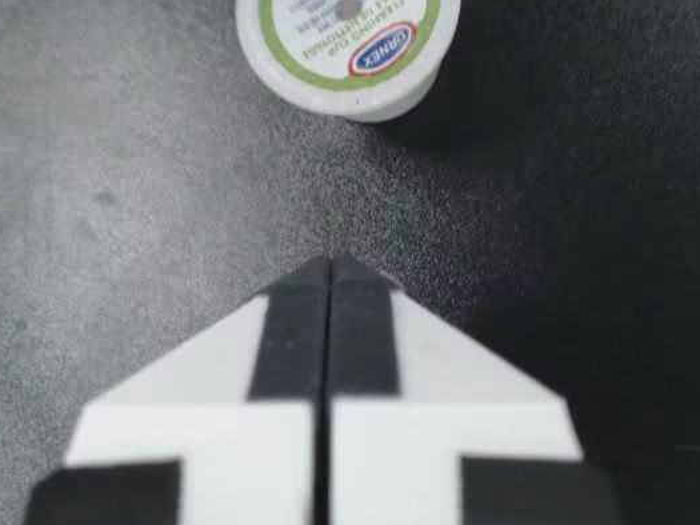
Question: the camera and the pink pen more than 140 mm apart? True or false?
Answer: I can't answer that: there isn't a pink pen in the photo.

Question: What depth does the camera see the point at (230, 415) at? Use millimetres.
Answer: 70 mm

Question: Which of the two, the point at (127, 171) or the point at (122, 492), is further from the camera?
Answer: the point at (127, 171)

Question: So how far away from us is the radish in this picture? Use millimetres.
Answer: This photo doesn't show any radish.

